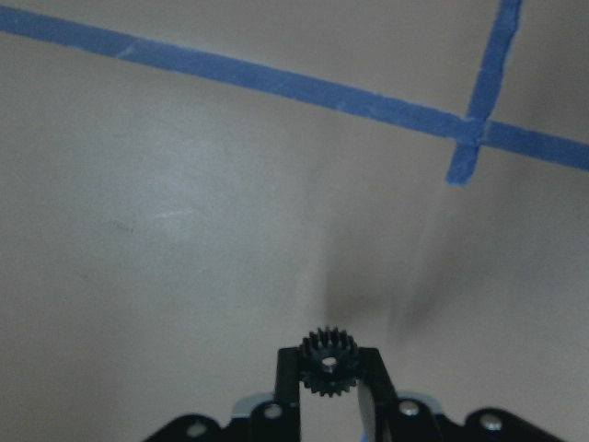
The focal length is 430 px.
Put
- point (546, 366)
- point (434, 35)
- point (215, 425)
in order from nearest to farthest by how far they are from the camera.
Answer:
point (215, 425) < point (434, 35) < point (546, 366)

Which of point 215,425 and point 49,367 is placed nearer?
point 215,425

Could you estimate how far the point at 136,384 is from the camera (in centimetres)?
19.8

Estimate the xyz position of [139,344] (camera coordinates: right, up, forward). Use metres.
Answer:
(-0.071, -0.056, 0.194)

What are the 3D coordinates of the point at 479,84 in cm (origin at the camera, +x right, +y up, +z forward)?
(7.0, 5.3, 16.4)

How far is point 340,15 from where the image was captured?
0.535 feet

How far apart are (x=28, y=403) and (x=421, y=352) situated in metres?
0.187

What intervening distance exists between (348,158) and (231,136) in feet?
0.158

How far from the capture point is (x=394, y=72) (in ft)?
0.543

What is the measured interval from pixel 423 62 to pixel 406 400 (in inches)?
4.77

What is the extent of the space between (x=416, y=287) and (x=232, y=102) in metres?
0.108

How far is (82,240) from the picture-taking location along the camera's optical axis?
0.613 ft

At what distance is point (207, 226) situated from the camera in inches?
7.16

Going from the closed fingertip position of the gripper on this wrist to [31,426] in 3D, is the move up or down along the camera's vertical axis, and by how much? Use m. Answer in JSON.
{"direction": "down", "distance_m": 0.043}

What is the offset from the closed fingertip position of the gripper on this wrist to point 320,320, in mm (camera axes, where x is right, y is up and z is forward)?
(-1, 14, 26)

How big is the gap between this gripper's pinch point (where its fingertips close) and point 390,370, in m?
0.042

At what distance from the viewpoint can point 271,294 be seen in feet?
0.609

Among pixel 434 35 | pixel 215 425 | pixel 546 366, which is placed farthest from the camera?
pixel 546 366

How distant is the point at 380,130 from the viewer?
170mm

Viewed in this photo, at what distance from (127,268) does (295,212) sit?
0.257 feet

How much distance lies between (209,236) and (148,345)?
6.0cm

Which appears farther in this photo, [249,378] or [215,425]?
[249,378]

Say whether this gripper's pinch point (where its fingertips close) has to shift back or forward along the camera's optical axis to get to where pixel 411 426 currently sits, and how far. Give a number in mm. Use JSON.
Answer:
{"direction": "back", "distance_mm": 54}

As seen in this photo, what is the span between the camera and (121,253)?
0.612 feet

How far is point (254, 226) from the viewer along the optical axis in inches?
7.11

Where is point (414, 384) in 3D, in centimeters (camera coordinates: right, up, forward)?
(5.2, -7.2, 18.9)

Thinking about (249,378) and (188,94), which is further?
(249,378)
